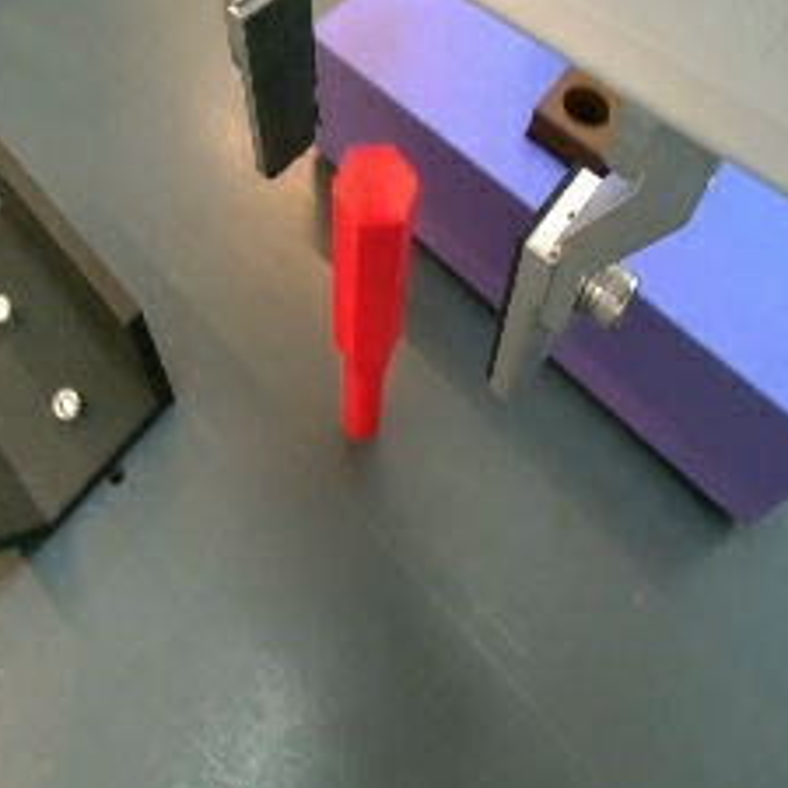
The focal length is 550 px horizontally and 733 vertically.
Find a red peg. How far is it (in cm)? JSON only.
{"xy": [376, 190], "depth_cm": 14.0}
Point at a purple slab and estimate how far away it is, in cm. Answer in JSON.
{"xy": [712, 365], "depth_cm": 18.0}
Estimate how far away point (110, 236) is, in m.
0.258
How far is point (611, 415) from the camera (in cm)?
22.9
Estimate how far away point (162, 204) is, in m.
0.267
